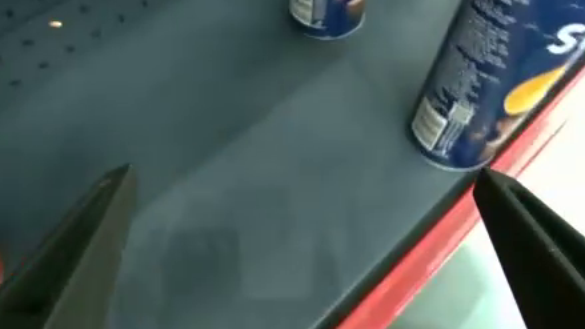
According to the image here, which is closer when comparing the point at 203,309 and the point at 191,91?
the point at 203,309

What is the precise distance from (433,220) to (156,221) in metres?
0.189

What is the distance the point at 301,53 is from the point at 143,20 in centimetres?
14.1

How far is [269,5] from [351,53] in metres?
0.086

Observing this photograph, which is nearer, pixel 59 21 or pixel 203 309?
pixel 203 309

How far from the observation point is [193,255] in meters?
0.281

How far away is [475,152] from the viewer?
29.9 centimetres

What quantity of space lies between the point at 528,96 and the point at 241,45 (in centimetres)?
21.8

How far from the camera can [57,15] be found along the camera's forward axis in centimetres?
33.4

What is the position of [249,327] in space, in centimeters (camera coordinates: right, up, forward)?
(-2.6, -9.9, 25.9)

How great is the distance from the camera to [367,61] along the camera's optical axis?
0.364 m

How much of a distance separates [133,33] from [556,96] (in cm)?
34.5

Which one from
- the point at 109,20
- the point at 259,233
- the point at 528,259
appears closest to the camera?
the point at 528,259

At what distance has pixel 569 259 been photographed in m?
0.097

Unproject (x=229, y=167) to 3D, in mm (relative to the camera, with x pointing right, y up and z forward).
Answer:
(-45, -2, 314)

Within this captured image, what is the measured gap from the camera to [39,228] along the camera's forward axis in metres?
0.287

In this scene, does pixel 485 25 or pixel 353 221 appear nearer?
pixel 485 25

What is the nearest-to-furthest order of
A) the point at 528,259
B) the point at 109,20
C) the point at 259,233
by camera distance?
the point at 528,259 < the point at 259,233 < the point at 109,20

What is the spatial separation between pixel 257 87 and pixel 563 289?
0.286 metres

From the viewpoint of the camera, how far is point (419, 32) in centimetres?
38.1

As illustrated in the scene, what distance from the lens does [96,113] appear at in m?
0.336

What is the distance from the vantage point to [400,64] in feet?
1.194

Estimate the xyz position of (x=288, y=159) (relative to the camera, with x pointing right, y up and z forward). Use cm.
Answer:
(-0.3, 0.3, 31.9)
